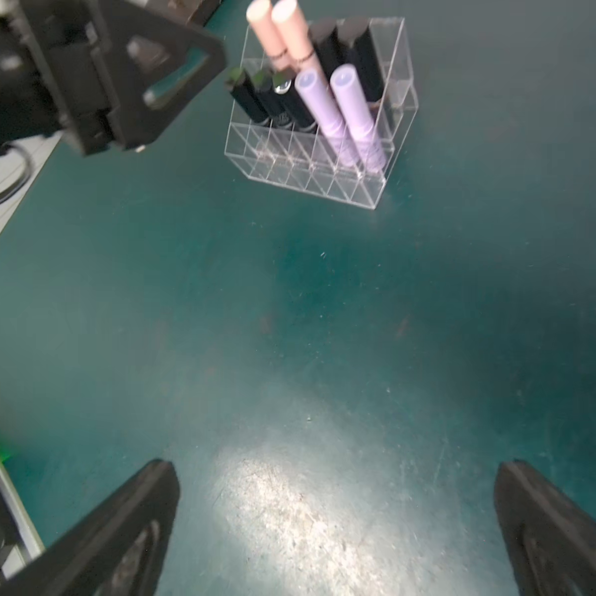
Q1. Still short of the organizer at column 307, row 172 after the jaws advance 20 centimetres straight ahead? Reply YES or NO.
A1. YES

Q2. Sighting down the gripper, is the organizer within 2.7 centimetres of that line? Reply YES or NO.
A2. NO

